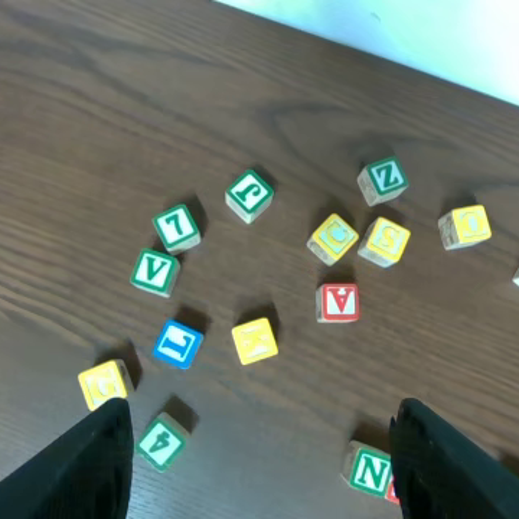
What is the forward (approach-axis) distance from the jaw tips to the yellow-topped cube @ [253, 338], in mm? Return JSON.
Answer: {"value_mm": 234}
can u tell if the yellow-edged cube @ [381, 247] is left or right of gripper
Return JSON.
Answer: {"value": "right"}
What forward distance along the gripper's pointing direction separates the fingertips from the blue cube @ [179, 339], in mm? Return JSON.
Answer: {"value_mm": 231}
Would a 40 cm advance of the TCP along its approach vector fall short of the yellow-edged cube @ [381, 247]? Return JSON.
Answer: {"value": false}
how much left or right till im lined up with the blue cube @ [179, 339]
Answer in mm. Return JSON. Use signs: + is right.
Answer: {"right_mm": -62}
